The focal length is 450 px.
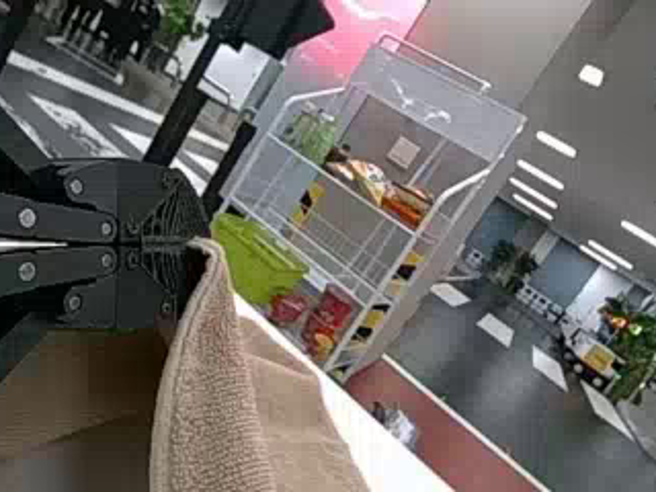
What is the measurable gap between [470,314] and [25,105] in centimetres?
587.0

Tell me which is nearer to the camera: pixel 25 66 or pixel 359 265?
pixel 359 265

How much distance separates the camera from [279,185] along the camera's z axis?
232.1 centimetres

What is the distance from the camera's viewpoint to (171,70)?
8.676 m

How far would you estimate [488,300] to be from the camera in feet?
27.024

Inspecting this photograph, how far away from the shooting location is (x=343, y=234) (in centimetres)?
226.8

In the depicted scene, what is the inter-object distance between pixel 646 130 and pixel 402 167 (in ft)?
10.382

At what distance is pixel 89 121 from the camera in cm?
406.6

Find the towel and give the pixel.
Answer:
(210, 408)

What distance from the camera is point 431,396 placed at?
9.620 ft

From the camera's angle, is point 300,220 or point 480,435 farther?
point 480,435

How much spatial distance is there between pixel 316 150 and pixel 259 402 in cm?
137.8

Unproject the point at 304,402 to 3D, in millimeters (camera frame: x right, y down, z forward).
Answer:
(-19, 132, 376)

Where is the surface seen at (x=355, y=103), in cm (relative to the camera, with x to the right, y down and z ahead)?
(14.8, -74.1, 229.9)

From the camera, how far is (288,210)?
7.885 feet

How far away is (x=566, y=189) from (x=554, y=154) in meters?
1.357

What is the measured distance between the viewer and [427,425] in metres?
2.502

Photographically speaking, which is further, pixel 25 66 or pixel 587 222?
pixel 587 222
